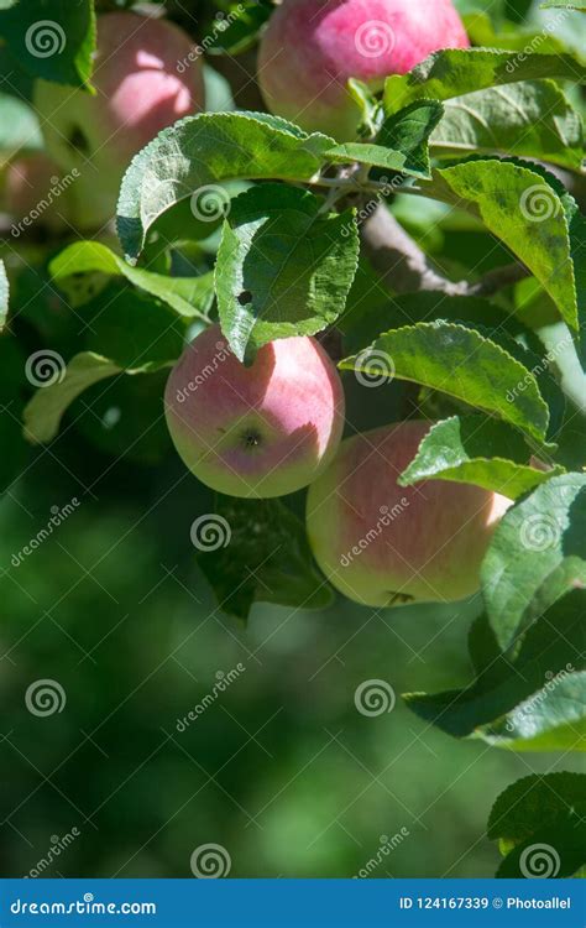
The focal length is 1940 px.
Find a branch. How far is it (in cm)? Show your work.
Position in the image: (418, 265)
Edge pixels: (362, 240), (516, 282)
Size in the image = √((516 − 362)² + (282 − 240)²) = 160 px
Real size ≈ 6.2 cm
Depth = focal length × real size ÷ size in the image = 1940 × 6.2 ÷ 160 = 75.2 cm
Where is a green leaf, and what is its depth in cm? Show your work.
Position in the image: (212, 165)
Edge pixels: (120, 197), (323, 135)
Size in the image = √((323 − 120)² + (197 − 135)²) = 212 px
Real size ≈ 6.9 cm
Depth = focal length × real size ÷ size in the image = 1940 × 6.9 ÷ 212 = 63.1 cm
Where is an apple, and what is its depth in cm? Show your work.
Position in the image: (118, 107)
Edge pixels: (73, 218), (169, 22)
Size in the image = √((169 − 73)² + (218 − 22)²) = 218 px
Real size ≈ 8.3 cm
Depth = focal length × real size ÷ size in the image = 1940 × 8.3 ÷ 218 = 73.9 cm
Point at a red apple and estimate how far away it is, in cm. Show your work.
Position in the image: (398, 522)
Edge pixels: (317, 480), (477, 567)
Size in the image = √((477 − 317)² + (567 − 480)²) = 182 px
Real size ≈ 6.6 cm
Depth = focal length × real size ÷ size in the image = 1940 × 6.6 ÷ 182 = 70.4 cm
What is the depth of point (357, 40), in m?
0.70
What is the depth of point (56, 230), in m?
0.78
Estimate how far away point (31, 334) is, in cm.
78.9
